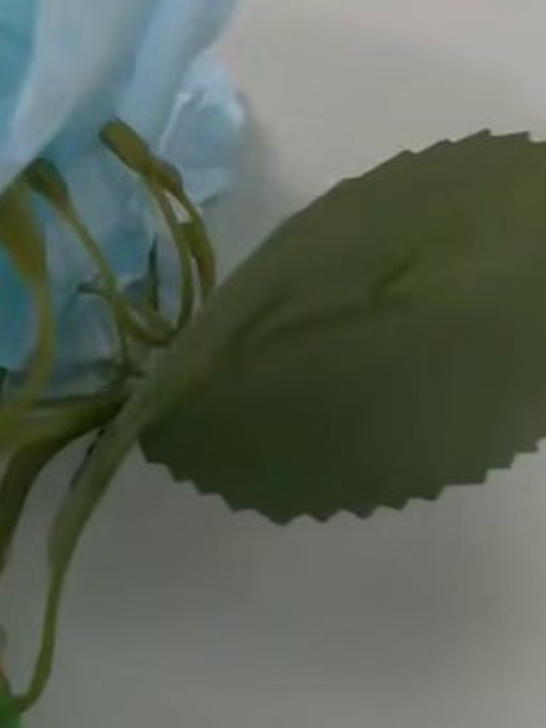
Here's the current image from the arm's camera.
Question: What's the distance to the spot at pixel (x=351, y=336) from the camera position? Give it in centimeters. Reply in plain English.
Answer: The range from the camera to the spot at pixel (x=351, y=336) is 14.0 cm.

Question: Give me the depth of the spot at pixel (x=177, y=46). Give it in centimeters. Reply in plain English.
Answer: In this image, the depth of the spot at pixel (x=177, y=46) is roughly 10.5 cm.

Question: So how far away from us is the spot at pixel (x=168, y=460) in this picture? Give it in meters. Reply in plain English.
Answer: From the lens, the spot at pixel (x=168, y=460) is about 0.150 m away.

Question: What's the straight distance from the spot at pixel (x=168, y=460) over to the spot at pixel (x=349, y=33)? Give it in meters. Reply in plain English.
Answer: Measured point to point, the spot at pixel (x=168, y=460) and the spot at pixel (x=349, y=33) are 0.082 m apart.

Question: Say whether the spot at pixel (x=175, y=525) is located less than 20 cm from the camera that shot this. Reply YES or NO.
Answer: YES

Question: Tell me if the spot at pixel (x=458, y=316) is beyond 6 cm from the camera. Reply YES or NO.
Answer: YES

